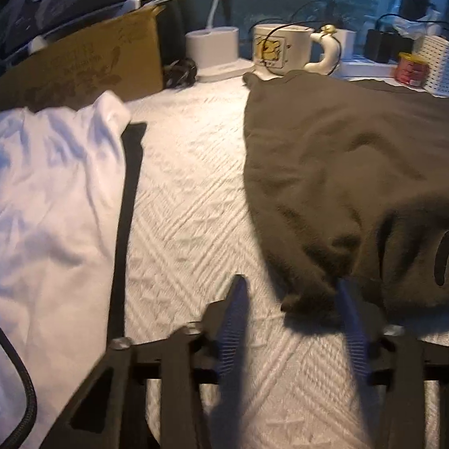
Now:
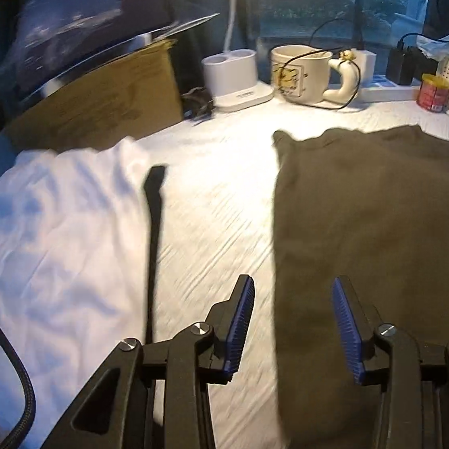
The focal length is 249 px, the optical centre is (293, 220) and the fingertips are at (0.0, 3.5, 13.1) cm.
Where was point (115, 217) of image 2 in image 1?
[89, 166]
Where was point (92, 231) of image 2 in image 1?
[63, 182]
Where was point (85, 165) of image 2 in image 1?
[61, 121]
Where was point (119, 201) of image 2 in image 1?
[94, 150]
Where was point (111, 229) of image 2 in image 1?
[83, 179]
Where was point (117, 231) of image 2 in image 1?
[90, 180]
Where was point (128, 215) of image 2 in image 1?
[104, 162]
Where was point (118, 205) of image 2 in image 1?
[93, 154]
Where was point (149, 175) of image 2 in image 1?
[128, 127]
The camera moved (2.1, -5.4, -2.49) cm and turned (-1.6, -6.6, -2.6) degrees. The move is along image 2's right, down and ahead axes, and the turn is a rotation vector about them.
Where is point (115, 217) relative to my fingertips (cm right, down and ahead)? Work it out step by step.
Same point in image 1: (89, 166)
Lens distortion: too large to triangulate
Depth ≈ 19.0 cm
Right of the camera ≈ -16.7 cm
Down from the camera ≈ -0.3 cm
Offset = (right, down, depth) − fingertips = (-16.7, -0.3, 19.0) − (0.0, 3.5, 13.1) = (-16.7, -3.8, 5.9) cm
Would the fingertips close on that exact spot? no
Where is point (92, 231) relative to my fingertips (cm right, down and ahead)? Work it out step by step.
Same point in image 1: (63, 182)
Lens distortion: too large to triangulate
Depth ≈ 18.0 cm
Right of the camera ≈ -19.2 cm
Down from the camera ≈ 1.0 cm
Offset = (right, down, depth) − fingertips = (-19.2, 1.0, 18.0) − (0.0, 3.5, 13.1) = (-19.2, -2.5, 4.9) cm
Would the fingertips close on that exact spot? no
